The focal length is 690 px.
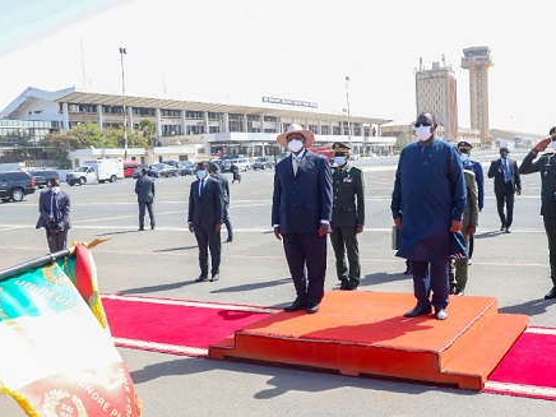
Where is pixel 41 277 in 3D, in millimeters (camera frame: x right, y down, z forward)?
(-1005, 292, 2850)

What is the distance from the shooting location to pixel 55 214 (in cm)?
1174

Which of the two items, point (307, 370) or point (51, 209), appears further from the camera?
point (51, 209)

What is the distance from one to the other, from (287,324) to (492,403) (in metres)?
2.16

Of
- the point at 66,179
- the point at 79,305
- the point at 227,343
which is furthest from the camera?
the point at 66,179

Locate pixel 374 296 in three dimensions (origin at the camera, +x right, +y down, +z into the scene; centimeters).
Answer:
(106, 98, 770)

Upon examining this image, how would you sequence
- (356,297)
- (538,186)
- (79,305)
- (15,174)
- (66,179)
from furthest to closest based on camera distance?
1. (66,179)
2. (15,174)
3. (538,186)
4. (356,297)
5. (79,305)

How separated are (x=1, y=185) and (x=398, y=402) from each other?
118 ft

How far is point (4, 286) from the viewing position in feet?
8.91

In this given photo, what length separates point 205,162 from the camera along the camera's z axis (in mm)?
10982

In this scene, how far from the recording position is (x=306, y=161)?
7293 mm

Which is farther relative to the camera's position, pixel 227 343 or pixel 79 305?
pixel 227 343

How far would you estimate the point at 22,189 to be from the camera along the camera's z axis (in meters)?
37.4

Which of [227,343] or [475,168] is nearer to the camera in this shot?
[227,343]

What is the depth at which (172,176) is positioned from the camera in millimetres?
62291

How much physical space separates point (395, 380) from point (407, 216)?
68.5 inches

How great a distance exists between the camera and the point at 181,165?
65.7 m

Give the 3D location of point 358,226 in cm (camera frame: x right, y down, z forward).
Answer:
(106, 24, 919)

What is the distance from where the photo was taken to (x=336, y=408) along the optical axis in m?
5.05

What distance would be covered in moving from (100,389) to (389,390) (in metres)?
3.30

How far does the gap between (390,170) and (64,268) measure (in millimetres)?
54879

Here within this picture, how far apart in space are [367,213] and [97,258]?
32.5 feet

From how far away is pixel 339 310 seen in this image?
7.11 m
